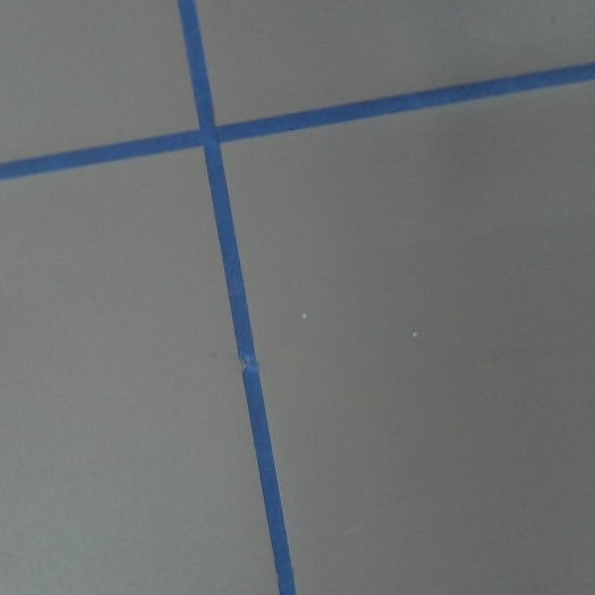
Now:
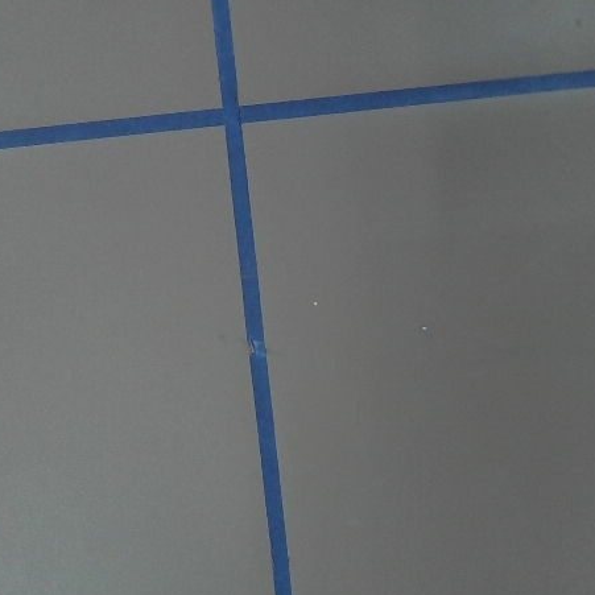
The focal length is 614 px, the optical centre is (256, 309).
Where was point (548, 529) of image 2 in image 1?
[550, 528]
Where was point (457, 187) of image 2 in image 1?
[438, 193]
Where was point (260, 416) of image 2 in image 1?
[256, 430]
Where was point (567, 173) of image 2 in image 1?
[550, 171]
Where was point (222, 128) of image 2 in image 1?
[201, 149]
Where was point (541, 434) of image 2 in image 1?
[538, 434]
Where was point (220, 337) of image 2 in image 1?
[212, 354]
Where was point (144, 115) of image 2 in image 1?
[123, 141]
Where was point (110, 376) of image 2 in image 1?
[106, 399]
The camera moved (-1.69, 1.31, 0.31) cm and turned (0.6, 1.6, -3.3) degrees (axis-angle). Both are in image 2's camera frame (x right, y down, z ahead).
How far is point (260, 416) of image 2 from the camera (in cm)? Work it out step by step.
Same point in image 1: (256, 430)
Lens distortion: small
Corrected for the turn = (256, 430) rotated by (-0.6, -1.6, 3.3) degrees = (232, 436)
Parallax in x = 232 − 260 = -28 px
Pixels from centre = 232 − 256 = -24 px
Depth = (focal length × move right − pixels from centre × move ahead) / parallax = (614 × (-1.69) − (-24) × 0.31) / (-28) = (-1037.66 − (-7.44)) / (-28) = -1030.22 / (-28) = 36.8 cm
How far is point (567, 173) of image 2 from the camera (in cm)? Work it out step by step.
Same point in image 1: (550, 171)
Lens distortion: small
Corrected for the turn = (550, 171) rotated by (-0.6, -1.6, 3.3) degrees = (536, 196)
Parallax in x = 536 − 567 = -31 px
Pixels from centre = 536 − 256 = 280 px
Depth = (focal length × move right − pixels from centre × move ahead) / parallax = (614 × (-1.69) − 280 × 0.31) / (-31) = (-1037.66 − 86.8) / (-31) = -1124.46 / (-31) = 36.3 cm
